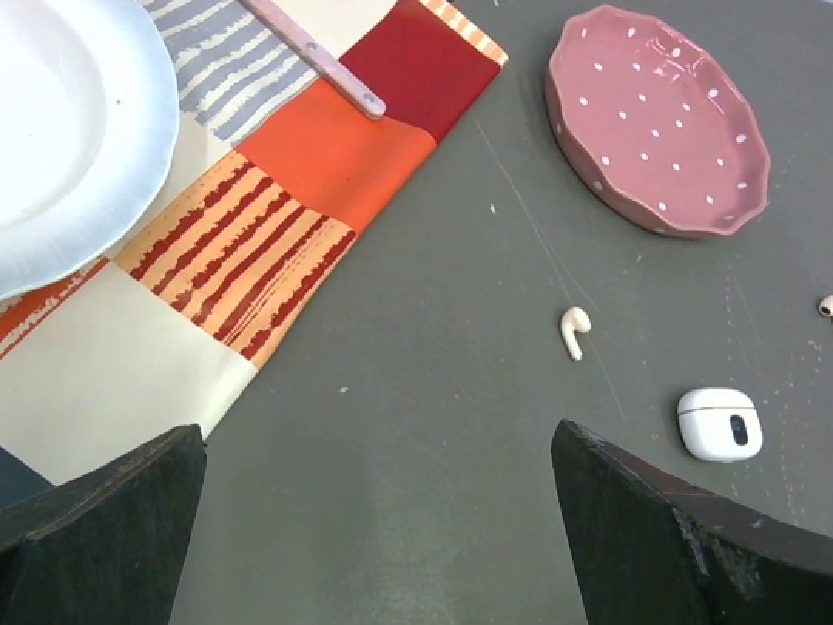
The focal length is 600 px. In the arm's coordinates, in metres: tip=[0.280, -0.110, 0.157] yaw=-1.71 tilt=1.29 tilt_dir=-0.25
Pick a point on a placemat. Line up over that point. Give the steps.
Placemat: pixel (142, 344)
Where the gripper would land: (270, 520)
Error right in the image ≈ -0.065 m
Error up in the image ≈ 0.074 m
Image right, in the arm's axes = (cos(yaw), sin(yaw)) = (cos(-1.71), sin(-1.71)) = (-0.139, -0.990)
Image up, in the arm's axes = (-sin(yaw), cos(yaw)) = (0.990, -0.139)
Move = error right * image right + error up * image up = -0.065 * (-0.139, -0.990) + 0.074 * (0.990, -0.139) = (0.082, 0.054) m
Target = tip + move = (0.280, -0.110) + (0.082, 0.054) = (0.362, -0.056) m
Distance to move = sqrt(0.082^2 + 0.054^2) = 0.098 m
Lined up before the move (within 0.02 m)? 0.098 >= 0.02, so no
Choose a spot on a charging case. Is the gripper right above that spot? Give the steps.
Charging case: pixel (719, 418)
Where the gripper would land: (270, 520)
Error right in the image ≈ 0.258 m
Error up in the image ≈ 0.067 m
Image right, in the arm's axes = (cos(yaw), sin(yaw)) = (cos(-1.71), sin(-1.71)) = (-0.139, -0.990)
Image up, in the arm's axes = (-sin(yaw), cos(yaw)) = (0.990, -0.139)
Move = error right * image right + error up * image up = 0.258 * (-0.139, -0.990) + 0.067 * (0.990, -0.139) = (0.030, -0.265) m
Target = tip + move = (0.280, -0.110) + (0.030, -0.265) = (0.310, -0.375) m
Distance to move = sqrt(0.030^2 + (-0.265)^2) = 0.267 m
Lined up (within 0.02 m)? 0.267 >= 0.02, so no
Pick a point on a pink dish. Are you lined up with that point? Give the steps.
Pink dish: pixel (653, 125)
Where the gripper would land: (270, 520)
Error right in the image ≈ 0.262 m
Error up in the image ≈ 0.296 m
Image right, in the arm's axes = (cos(yaw), sin(yaw)) = (cos(-1.71), sin(-1.71)) = (-0.139, -0.990)
Image up, in the arm's axes = (-sin(yaw), cos(yaw)) = (0.990, -0.139)
Move = error right * image right + error up * image up = 0.262 * (-0.139, -0.990) + 0.296 * (0.990, -0.139) = (0.257, -0.301) m
Target = tip + move = (0.280, -0.110) + (0.257, -0.301) = (0.537, -0.411) m
Distance to move = sqrt(0.257^2 + (-0.301)^2) = 0.396 m
Lined up (within 0.02 m)? 0.396 >= 0.02, so no
